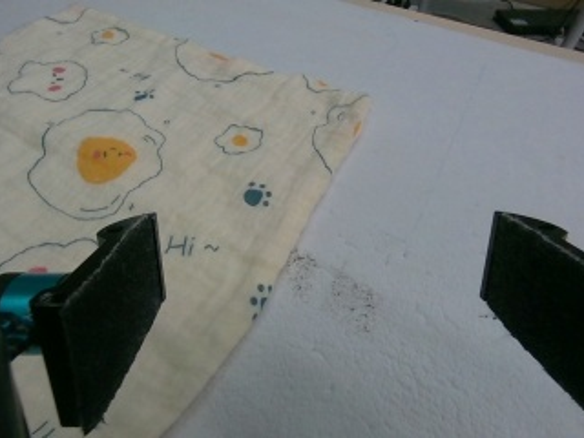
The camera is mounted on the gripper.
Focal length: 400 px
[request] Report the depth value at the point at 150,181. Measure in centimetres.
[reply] From the viewpoint of this photo, the point at 150,181 is 21.0 centimetres away.
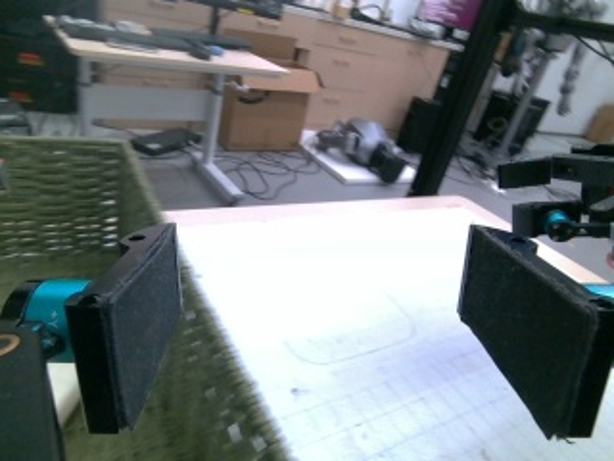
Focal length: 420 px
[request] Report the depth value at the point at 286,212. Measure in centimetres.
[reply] From the viewpoint of this photo, the point at 286,212 is 57.9 centimetres away.
